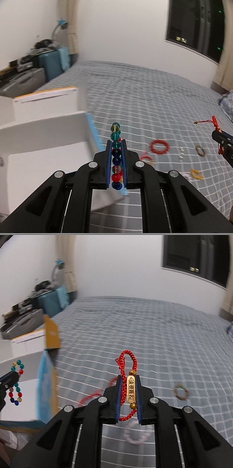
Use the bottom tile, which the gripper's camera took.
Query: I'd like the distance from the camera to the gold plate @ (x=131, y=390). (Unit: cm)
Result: It's about 10 cm away.
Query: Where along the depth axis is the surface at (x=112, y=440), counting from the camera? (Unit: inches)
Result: 8 in, roughly.
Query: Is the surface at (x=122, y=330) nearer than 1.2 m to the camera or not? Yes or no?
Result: yes
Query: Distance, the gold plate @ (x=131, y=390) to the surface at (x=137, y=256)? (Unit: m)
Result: Straight line: 1.19 m.
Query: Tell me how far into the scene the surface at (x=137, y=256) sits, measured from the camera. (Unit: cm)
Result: Roughly 77 cm.
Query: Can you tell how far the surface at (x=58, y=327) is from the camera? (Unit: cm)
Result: Around 72 cm.
